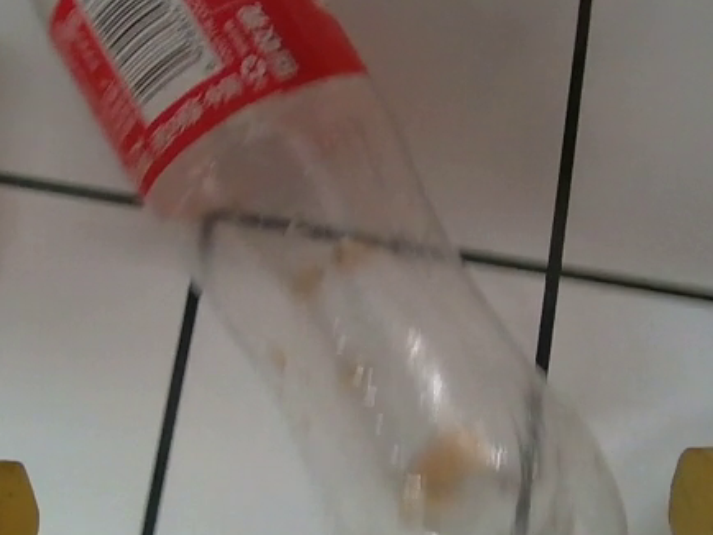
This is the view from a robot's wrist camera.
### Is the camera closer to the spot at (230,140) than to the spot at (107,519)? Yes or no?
yes

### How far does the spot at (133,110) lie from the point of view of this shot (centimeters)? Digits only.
13.0

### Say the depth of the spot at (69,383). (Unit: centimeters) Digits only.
17.7

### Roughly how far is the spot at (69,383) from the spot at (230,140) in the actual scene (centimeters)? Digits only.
9.4

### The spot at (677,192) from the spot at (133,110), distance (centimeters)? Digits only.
15.3

